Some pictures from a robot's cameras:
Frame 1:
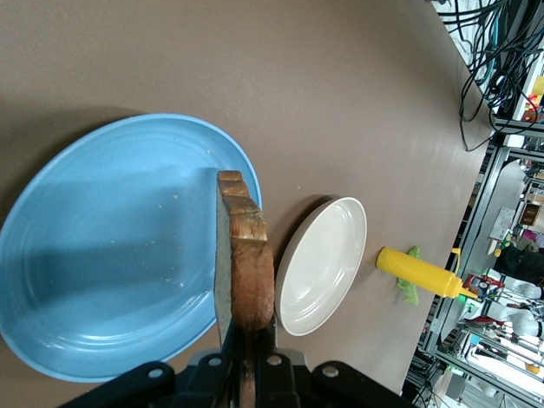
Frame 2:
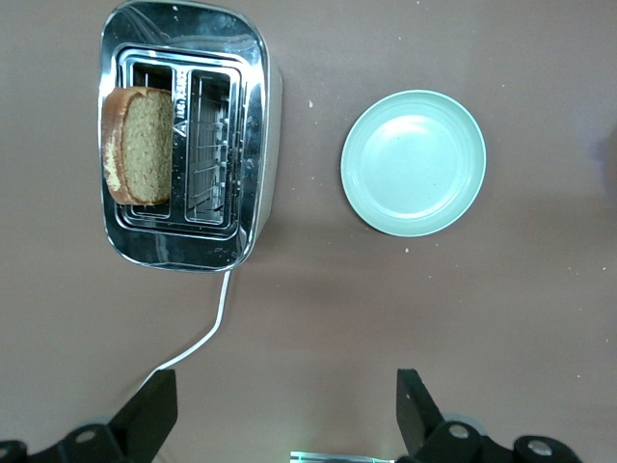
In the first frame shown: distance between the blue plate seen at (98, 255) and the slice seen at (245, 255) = 14.1 cm
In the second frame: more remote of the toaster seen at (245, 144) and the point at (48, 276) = the point at (48, 276)
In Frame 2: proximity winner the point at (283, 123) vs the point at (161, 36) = the point at (161, 36)
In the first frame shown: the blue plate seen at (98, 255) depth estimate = 22.9 cm
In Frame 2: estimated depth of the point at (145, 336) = 59.7 cm
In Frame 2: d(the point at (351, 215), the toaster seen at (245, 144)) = 24.2 cm
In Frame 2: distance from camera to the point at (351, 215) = 54.9 cm
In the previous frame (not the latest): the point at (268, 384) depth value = 9.9 cm
